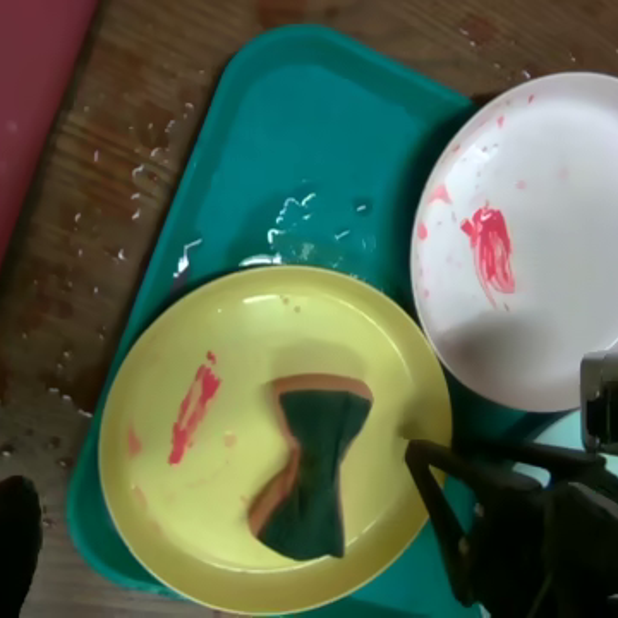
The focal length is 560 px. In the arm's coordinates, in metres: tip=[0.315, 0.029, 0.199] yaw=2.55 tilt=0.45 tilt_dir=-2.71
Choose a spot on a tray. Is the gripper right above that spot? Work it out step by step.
Tray: at (330, 127)
Going straight down, the gripper lands at: (198, 344)
Offset right in the image ≈ 0.069 m
Offset up in the image ≈ 0.115 m
Image right, in the arm's axes = (cos(yaw), sin(yaw)) = (cos(2.55), sin(2.55)) = (-0.830, 0.558)
Image up, in the arm's axes = (-sin(yaw), cos(yaw)) = (-0.558, -0.830)
Move = offset right · image right + offset up · image up = 0.069 · (-0.830, 0.558) + 0.115 · (-0.558, -0.830) = (-0.121, -0.057) m
Target = tip + move = (0.315, 0.029) + (-0.121, -0.057) = (0.194, -0.028) m
Distance to move = √((-0.121)² + (-0.057)²) = 0.134 m
Lined up (within 0.02 m)? 0.134 ≥ 0.02, so no
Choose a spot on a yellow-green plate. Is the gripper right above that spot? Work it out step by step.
Yellow-green plate: at (284, 320)
Going straight down, the gripper lands at: (198, 344)
Offset right in the image ≈ 0.045 m
Offset up in the image ≈ 0.013 m
Image right, in the arm's axes = (cos(yaw), sin(yaw)) = (cos(2.55), sin(2.55)) = (-0.830, 0.558)
Image up, in the arm's axes = (-sin(yaw), cos(yaw)) = (-0.558, -0.830)
Move = offset right · image right + offset up · image up = 0.045 · (-0.830, 0.558) + 0.013 · (-0.558, -0.830) = (-0.045, 0.014) m
Target = tip + move = (0.315, 0.029) + (-0.045, 0.014) = (0.270, 0.043) m
Distance to move = √((-0.045)² + 0.014²) = 0.047 m
Lined up (within 0.02 m)? 0.047 ≥ 0.02, so no
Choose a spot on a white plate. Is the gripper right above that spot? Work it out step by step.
White plate: at (565, 217)
Going straight down, the gripper lands at: (198, 344)
Offset right in the image ≈ 0.212 m
Offset up in the image ≈ 0.072 m
Image right, in the arm's axes = (cos(yaw), sin(yaw)) = (cos(2.55), sin(2.55)) = (-0.830, 0.558)
Image up, in the arm's axes = (-sin(yaw), cos(yaw)) = (-0.558, -0.830)
Move = offset right · image right + offset up · image up = 0.212 · (-0.830, 0.558) + 0.072 · (-0.558, -0.830) = (-0.216, 0.059) m
Target = tip + move = (0.315, 0.029) + (-0.216, 0.059) = (0.099, 0.088) m
Distance to move = √((-0.216)² + 0.059²) = 0.224 m
Lined up (within 0.02 m)? 0.224 ≥ 0.02, so no
